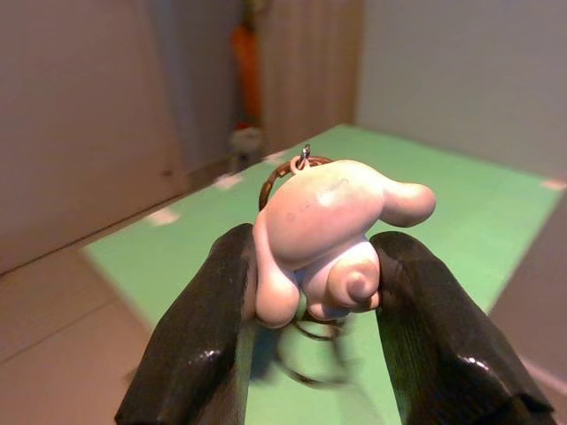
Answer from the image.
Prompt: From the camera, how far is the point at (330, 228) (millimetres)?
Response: It's 82 millimetres away.

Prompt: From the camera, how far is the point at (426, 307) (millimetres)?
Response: It's 65 millimetres away.

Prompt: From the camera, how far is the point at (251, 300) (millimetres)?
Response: It's 76 millimetres away.

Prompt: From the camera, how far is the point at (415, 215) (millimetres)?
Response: It's 99 millimetres away.

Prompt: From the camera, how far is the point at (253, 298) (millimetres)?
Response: It's 79 millimetres away.

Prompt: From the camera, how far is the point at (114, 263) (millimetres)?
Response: It's 481 millimetres away.

